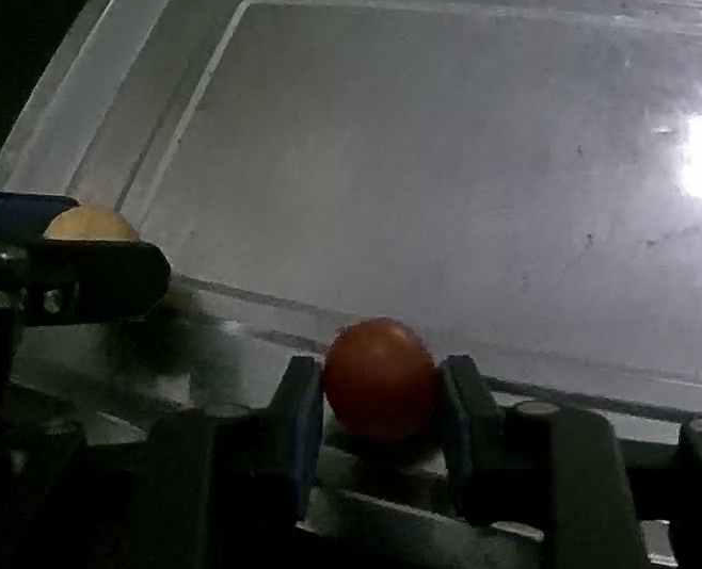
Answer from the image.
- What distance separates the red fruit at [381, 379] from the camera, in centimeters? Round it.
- That's 13 cm.
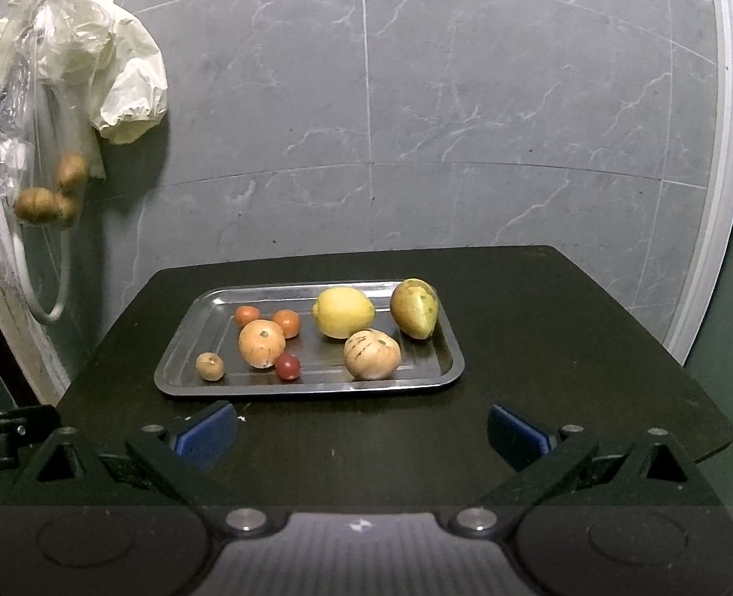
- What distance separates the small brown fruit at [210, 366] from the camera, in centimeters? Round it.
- That's 34 cm.
